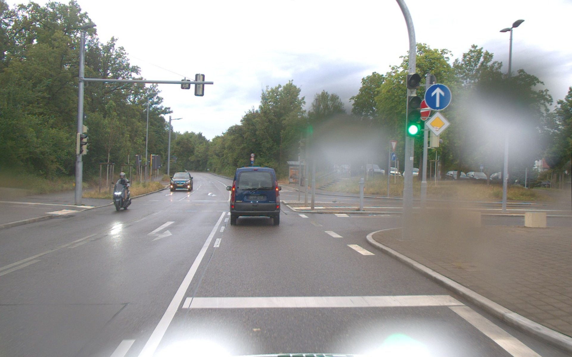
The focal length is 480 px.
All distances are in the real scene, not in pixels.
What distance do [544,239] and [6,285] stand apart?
10168 millimetres

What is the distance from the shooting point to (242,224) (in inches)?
603

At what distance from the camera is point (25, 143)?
27.8m

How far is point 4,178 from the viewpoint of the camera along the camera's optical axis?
87.7 ft

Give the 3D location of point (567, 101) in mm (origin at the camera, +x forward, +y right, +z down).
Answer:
(36803, 21147, -5430)

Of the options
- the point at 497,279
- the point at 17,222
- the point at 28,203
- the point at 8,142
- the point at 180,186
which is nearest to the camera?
the point at 497,279

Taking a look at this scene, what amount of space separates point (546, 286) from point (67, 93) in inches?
1950

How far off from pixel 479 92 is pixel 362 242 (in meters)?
26.3

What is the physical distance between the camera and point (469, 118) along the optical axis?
34311 mm

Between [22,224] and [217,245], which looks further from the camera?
[22,224]

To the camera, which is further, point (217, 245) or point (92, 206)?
point (92, 206)

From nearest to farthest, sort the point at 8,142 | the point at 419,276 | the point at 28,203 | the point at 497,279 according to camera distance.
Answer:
the point at 497,279 < the point at 419,276 < the point at 28,203 < the point at 8,142

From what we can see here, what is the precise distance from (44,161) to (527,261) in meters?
35.1

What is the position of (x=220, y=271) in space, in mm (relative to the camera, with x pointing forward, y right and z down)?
(7816, -1144, 1492)

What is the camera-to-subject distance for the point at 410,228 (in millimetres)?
13499

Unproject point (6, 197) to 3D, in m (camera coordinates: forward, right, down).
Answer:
(23.84, -14.11, 1.06)

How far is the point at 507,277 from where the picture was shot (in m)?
6.77

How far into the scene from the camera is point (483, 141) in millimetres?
40661

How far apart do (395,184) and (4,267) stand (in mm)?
31187

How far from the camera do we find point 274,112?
79.1 meters

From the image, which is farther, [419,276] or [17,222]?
[17,222]

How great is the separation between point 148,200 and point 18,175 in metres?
9.41

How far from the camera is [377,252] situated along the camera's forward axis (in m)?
9.93
